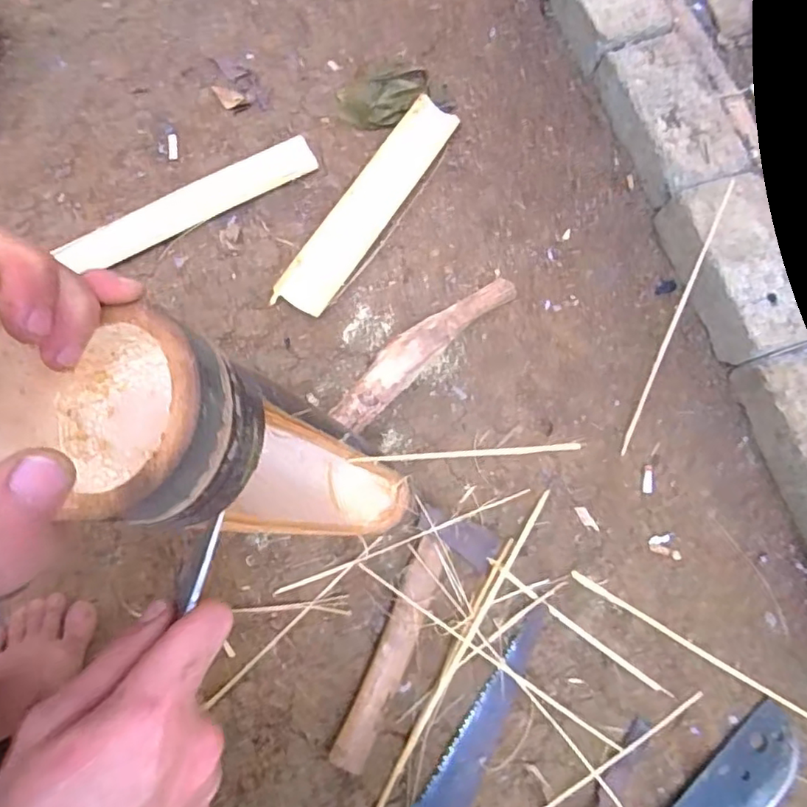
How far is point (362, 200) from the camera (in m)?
0.748
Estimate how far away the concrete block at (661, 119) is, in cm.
75.9
